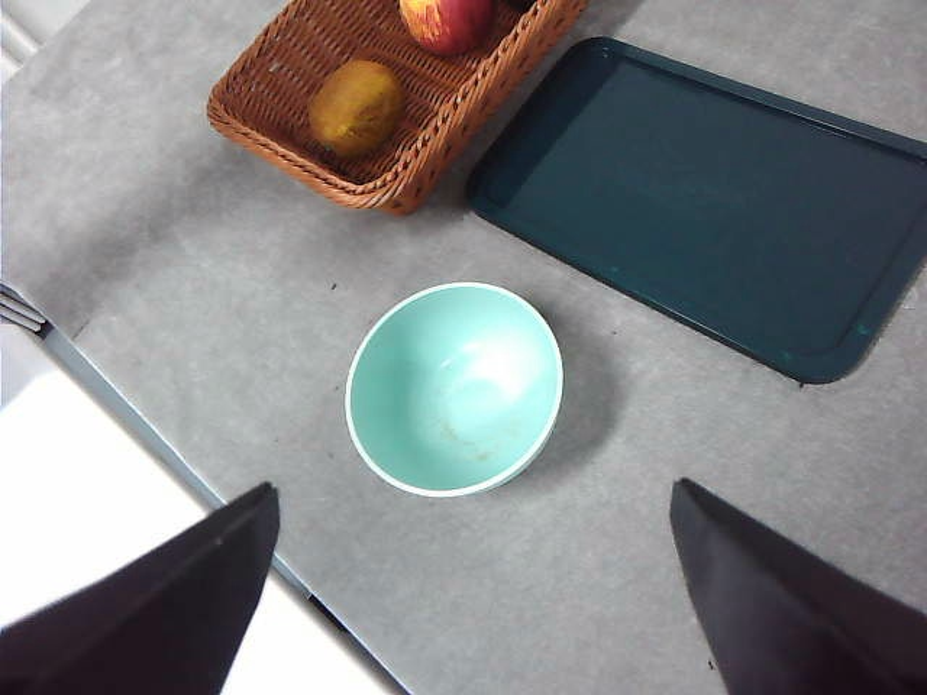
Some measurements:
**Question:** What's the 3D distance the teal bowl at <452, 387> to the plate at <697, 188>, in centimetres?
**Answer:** 19.7 centimetres.

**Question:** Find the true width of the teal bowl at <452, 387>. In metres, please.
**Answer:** 0.122 metres.

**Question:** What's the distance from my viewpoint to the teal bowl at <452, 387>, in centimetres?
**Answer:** 40.3 centimetres.

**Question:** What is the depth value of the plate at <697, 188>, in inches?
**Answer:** 16.1 inches.

